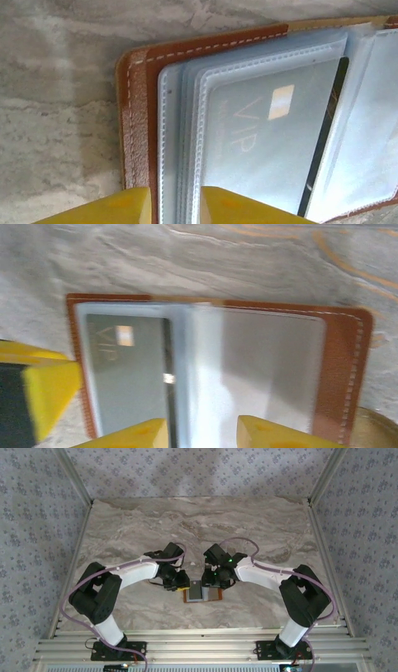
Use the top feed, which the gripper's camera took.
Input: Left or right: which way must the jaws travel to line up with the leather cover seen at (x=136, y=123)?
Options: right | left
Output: left
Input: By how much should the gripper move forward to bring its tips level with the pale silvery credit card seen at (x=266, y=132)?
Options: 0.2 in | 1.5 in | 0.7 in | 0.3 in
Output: 0.7 in
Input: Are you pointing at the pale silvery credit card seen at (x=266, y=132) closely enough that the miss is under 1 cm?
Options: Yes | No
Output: No
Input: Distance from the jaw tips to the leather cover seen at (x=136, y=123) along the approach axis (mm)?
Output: 6 mm
